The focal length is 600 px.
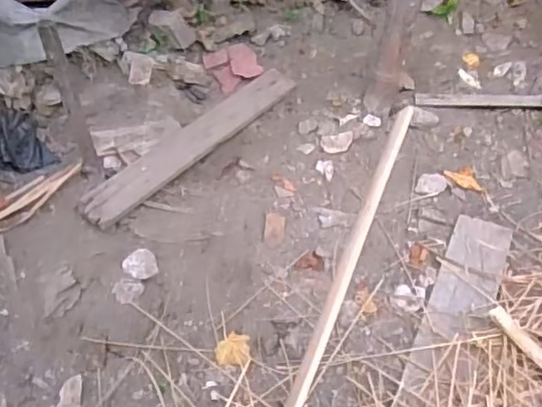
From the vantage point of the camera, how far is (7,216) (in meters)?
1.20

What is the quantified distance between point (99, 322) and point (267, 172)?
45.7 centimetres

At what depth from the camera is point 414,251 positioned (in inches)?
45.55

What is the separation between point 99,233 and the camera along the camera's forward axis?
1160 millimetres

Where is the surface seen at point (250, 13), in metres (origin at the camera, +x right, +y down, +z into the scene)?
(-0.051, -0.484, 1.532)

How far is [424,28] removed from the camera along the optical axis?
1.55m

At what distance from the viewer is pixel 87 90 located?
4.421 ft

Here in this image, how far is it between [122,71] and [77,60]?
3.97 inches

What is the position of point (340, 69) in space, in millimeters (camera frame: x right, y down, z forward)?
(167, -323, 1452)

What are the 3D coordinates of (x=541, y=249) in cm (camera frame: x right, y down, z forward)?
(50.4, 8.5, 111.9)

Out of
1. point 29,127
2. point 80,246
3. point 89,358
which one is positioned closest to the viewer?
point 89,358

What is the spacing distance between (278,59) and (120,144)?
1.531 ft

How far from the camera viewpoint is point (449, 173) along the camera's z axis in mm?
1260

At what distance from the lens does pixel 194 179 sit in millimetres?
1259

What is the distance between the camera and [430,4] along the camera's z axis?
157.5 cm

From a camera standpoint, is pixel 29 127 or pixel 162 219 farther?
pixel 29 127

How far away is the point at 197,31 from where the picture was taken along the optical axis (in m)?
1.46

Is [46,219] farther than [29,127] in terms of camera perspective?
No

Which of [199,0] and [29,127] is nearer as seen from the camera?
[29,127]

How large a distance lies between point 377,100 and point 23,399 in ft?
3.08

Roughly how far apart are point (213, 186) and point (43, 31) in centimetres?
43.8

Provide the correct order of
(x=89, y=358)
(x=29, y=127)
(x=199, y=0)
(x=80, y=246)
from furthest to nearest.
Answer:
(x=199, y=0) > (x=29, y=127) > (x=80, y=246) > (x=89, y=358)

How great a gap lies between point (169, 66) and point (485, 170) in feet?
2.48
